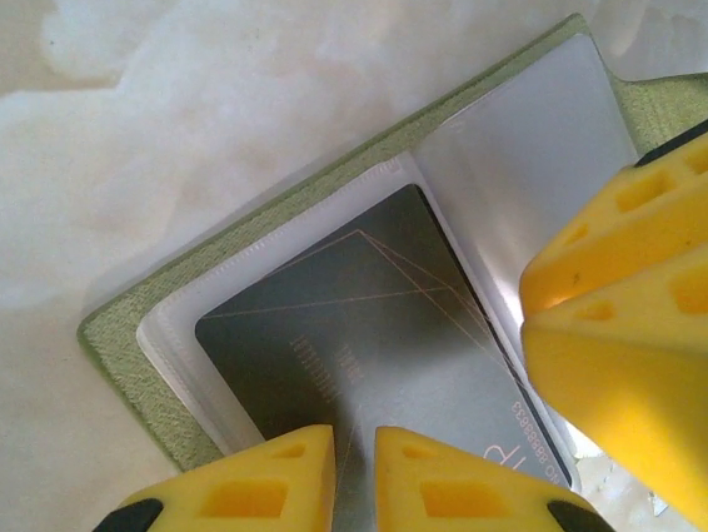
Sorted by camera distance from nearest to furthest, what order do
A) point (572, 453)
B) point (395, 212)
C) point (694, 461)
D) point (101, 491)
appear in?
point (694, 461)
point (101, 491)
point (395, 212)
point (572, 453)

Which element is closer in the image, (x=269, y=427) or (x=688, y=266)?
(x=688, y=266)

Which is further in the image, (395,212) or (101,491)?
(395,212)

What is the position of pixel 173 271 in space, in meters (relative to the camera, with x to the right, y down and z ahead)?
(-0.034, 0.001, 0.092)

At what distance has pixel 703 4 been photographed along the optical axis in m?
0.186

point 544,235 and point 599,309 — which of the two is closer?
point 599,309

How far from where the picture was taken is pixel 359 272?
0.336ft

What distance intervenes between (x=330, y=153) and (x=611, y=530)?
0.275 ft

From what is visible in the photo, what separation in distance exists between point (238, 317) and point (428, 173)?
5.8cm

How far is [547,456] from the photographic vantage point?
12.0cm

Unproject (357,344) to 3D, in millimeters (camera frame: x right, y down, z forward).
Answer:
(1, 16, 102)

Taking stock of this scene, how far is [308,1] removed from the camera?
0.108 m

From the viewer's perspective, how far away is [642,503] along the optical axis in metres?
0.153

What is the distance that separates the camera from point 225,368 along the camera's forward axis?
92 millimetres

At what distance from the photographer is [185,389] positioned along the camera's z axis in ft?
0.300

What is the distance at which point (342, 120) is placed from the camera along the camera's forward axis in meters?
0.110

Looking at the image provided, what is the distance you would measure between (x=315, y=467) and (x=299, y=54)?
0.272 feet

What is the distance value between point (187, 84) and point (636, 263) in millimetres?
90

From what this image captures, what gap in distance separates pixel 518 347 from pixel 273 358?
0.064 meters

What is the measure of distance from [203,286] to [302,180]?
3.0 cm

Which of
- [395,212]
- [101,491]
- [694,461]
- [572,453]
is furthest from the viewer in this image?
[572,453]

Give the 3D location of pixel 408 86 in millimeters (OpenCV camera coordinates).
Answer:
(13, -43, 120)

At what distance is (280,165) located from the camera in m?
0.103
